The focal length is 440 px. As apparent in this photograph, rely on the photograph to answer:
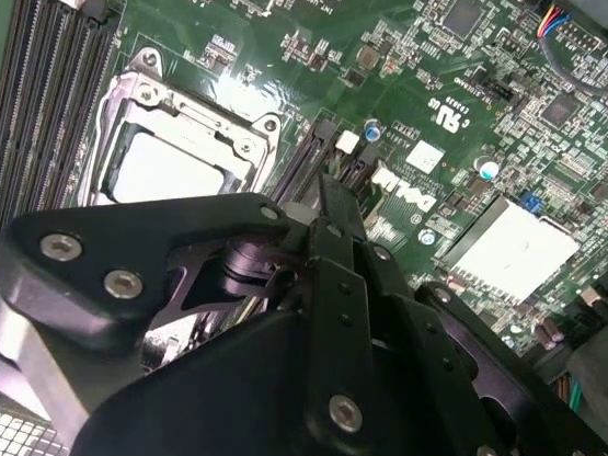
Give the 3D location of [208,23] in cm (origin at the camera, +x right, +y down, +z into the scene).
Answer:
(-3.7, -8.0, 16.9)

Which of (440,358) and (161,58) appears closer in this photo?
(440,358)

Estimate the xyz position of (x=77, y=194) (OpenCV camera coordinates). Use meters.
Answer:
(-0.111, -0.016, 0.210)

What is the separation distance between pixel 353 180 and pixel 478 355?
106mm

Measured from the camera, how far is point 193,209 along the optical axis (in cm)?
10.1

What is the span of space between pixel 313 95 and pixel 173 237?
113mm

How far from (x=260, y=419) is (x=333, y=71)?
0.480 feet

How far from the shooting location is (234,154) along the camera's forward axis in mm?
191

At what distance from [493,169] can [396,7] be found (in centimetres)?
7.9

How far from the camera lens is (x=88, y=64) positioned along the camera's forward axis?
17.6 centimetres

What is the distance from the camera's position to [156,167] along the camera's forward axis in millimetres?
193

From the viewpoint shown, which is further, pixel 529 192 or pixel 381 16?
pixel 529 192

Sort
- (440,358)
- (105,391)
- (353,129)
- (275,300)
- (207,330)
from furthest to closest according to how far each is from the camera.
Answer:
(207,330) → (353,129) → (275,300) → (440,358) → (105,391)

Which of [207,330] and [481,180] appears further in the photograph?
[207,330]

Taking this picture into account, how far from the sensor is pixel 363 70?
0.18 meters

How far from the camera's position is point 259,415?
0.07 m

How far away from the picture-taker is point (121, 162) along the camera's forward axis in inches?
7.65

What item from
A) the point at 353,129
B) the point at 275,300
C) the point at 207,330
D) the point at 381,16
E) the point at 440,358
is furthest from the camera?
the point at 207,330

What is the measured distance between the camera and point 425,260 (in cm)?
22.2

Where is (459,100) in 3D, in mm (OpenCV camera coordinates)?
(65, -53, 181)

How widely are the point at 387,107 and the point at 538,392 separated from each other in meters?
0.12

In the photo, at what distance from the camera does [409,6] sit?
0.16 metres

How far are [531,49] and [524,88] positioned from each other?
0.01m
